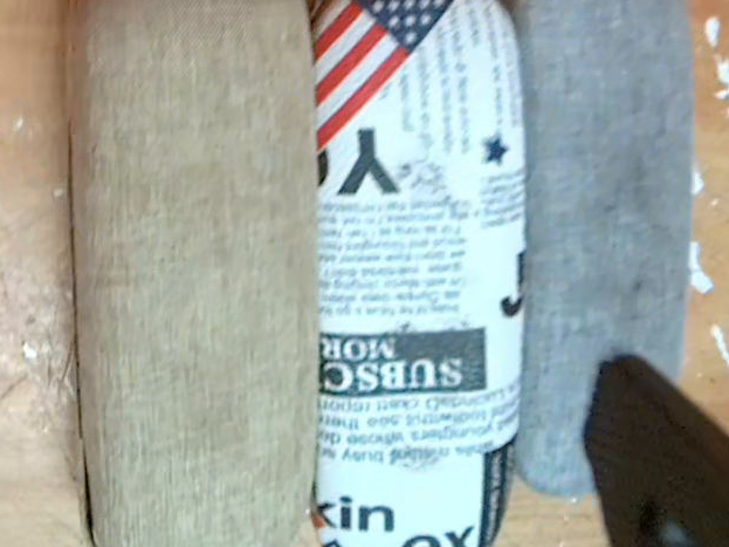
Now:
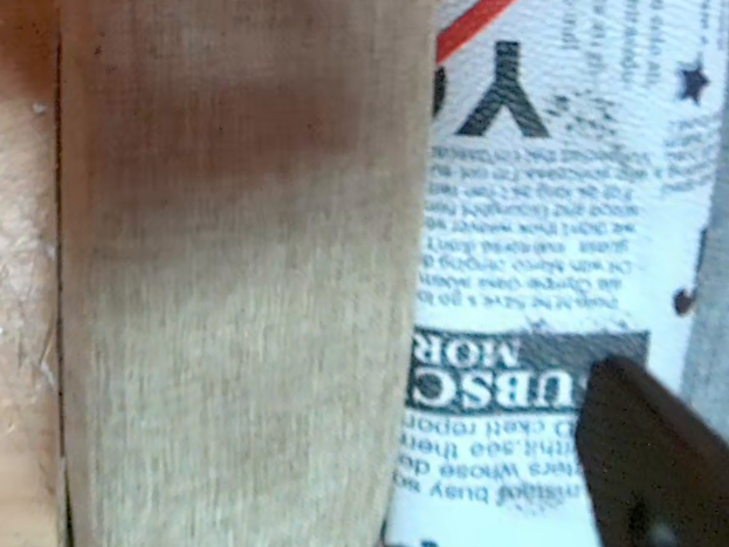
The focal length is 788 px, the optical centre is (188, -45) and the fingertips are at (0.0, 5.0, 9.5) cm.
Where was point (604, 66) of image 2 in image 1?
[432, 142]
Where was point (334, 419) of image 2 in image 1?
[264, 397]
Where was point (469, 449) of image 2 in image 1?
[367, 422]
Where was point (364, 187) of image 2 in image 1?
[271, 231]
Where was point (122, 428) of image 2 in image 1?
[119, 402]
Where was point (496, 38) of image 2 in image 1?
[358, 127]
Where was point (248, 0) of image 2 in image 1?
[186, 112]
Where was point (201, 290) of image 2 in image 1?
[166, 303]
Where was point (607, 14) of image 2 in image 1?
[430, 107]
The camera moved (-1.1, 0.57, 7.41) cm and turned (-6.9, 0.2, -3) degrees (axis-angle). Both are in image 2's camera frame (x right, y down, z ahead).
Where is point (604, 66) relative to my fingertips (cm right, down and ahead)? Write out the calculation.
Same point in image 1: (432, 142)
Lens distortion: small
With the camera's turn undone = (432, 142) rotated by (6.9, -0.2, 3) degrees = (416, 56)
Shift in x = 416 - 604 = -188 px
Pixels from centre = 416 - 188 = 228 px
Depth = (focal length * move right - pixels from centre * move ahead) / shift = (788 * (-1.1) - 228 * 7.41) / (-188) = (-866.8 - 1689.48) / (-188) = -2556.28 / (-188) = 13.6 cm
Right of the camera = (x - centre x) * depth / focal length = (604 - 188) * 13.6 / 788 = 7.2 cm
Down from the camera = (y - centre y) * depth / focal length = (66 - (-45)) * 13.6 / 788 = 1.9 cm
From the fingertips = (right, down, depth) - fingertips = (7.2, 1.9, 13.6) - (0.0, 5.0, 9.5) = (7.2, -3.1, 4.1) cm
Between the fingers? no
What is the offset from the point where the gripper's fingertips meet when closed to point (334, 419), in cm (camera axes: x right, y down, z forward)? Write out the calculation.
Same point in image 1: (264, 397)
Lens distortion: small, but non-square pixels can throw off triangulation
Estimated depth ≈ 13.3 cm
Right of the camera ≈ 2.5 cm
Down from the camera ≈ 7.3 cm
From the fingertips = (right, down, depth) - fingertips = (2.5, 7.3, 13.3) - (0.0, 5.0, 9.5) = (2.5, 2.3, 3.8) cm
Between the fingers? no
